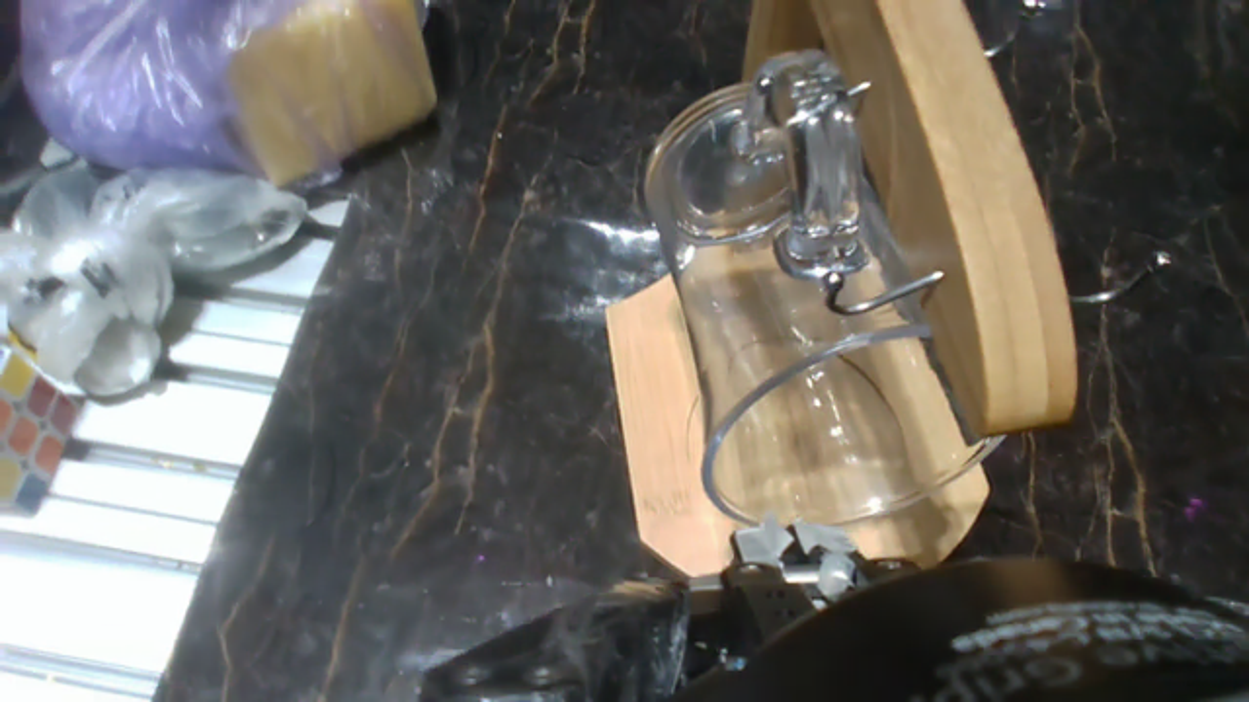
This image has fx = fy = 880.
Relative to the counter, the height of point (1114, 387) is zero inches.
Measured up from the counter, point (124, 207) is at two inches.
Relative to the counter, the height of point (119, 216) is two inches.
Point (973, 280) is eight inches above the counter.
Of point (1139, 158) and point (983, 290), point (983, 290) is higher.
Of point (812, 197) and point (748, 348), point (748, 348) is lower.
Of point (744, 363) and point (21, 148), point (744, 363) is higher.
